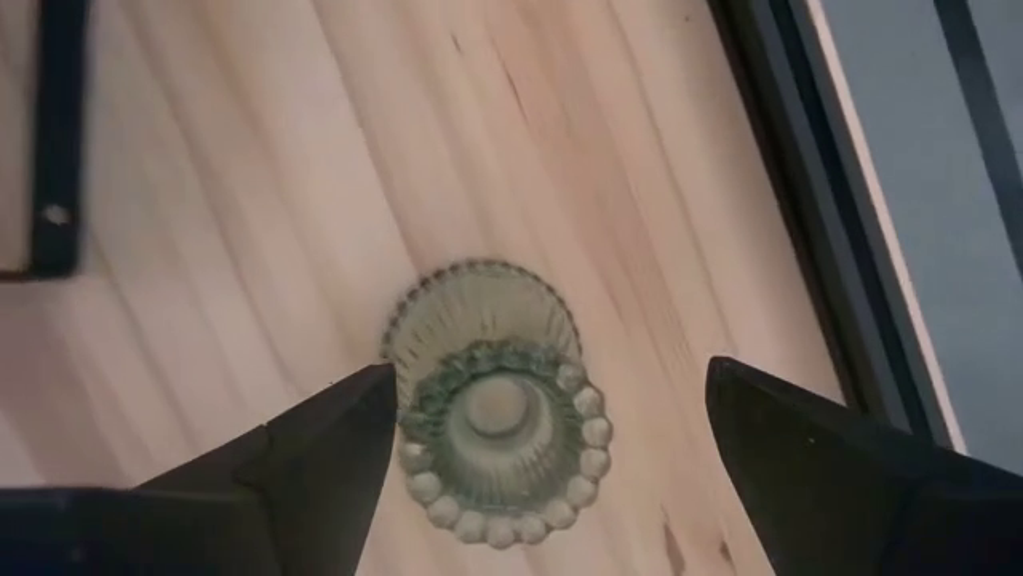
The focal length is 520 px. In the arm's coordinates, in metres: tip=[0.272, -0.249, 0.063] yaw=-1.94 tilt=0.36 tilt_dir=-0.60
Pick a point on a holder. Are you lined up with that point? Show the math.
Holder: at (491, 405)
Spot straight below the gripper: (556, 380)
Error right in the image ≈ -0.014 m
Error up in the image ≈ -0.003 m
Image right, in the arm's axes = (cos(yaw), sin(yaw)) = (cos(-1.94), sin(-1.94)) = (-0.361, -0.933)
Image up, in the arm's axes = (-sin(yaw), cos(yaw)) = (0.933, -0.361)
Move = error right × image right + error up × image up = -0.014 × (-0.361, -0.933) + (-0.003) × (0.933, -0.361) = (0.002, 0.014) m
New position = tip + move = (0.272, -0.249) + (0.002, 0.014) = (0.274, -0.235) m
Length of the move = √(0.002² + 0.014²) = 0.014 m
Lined up (within 0.02 m)? 0.014 < 0.02, so yes
